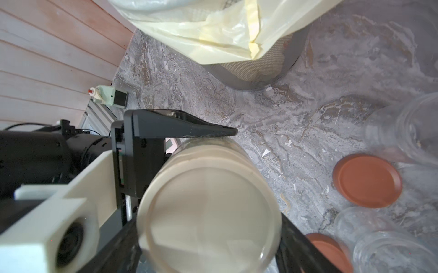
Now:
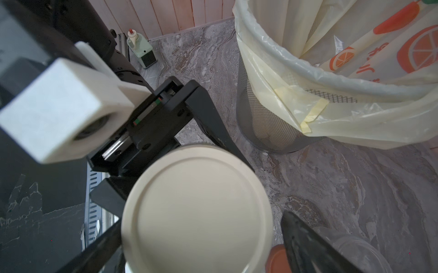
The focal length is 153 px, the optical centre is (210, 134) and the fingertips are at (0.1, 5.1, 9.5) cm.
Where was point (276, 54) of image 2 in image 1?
[157, 7]
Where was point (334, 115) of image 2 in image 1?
[271, 6]
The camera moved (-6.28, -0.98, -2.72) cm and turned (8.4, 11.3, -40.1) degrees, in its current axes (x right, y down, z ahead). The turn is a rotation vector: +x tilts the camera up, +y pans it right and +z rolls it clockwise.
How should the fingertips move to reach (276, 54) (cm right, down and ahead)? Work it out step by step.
Same point in image 1: (157, 7)
Lens distortion: small
With the camera's turn undone = (157, 7) rotated by (-8.4, -11.3, 40.1) degrees = (214, 24)
Shift in x = 214 - 276 = -62 px
Pixels from centre = 214 - 210 = 4 px
Depth = (focal length × move right - pixels from centre × move ahead) / shift = (153 × (-6.28) - 4 × (-2.72)) / (-62) = (-960.84 - (-10.88)) / (-62) = -949.96 / (-62) = 15.3 cm
Right of the camera ≈ 6.7 cm
Down from the camera ≈ -7.5 cm
Offset = (right, down, depth) - fingertips = (6.7, -7.5, 15.3) - (0.1, 5.1, 9.5) = (6.6, -12.6, 5.8) cm
Between the fingers? no
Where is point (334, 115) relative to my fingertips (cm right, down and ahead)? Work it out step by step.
Same point in image 1: (271, 6)
Lens distortion: small
With the camera's turn undone = (271, 6) rotated by (-8.4, -11.3, 40.1) degrees = (286, 95)
Shift in x = 286 - 334 = -48 px
Pixels from centre = 286 - 210 = 76 px
Depth = (focal length × move right - pixels from centre × move ahead) / shift = (153 × (-6.28) - 76 × (-2.72)) / (-48) = (-960.84 - (-206.72)) / (-48) = -754.12 / (-48) = 15.7 cm
Right of the camera ≈ 12.8 cm
Down from the camera ≈ -1.8 cm
Offset = (right, down, depth) - fingertips = (12.8, -1.8, 15.7) - (0.1, 5.1, 9.5) = (12.7, -6.9, 6.2) cm
Between the fingers? no
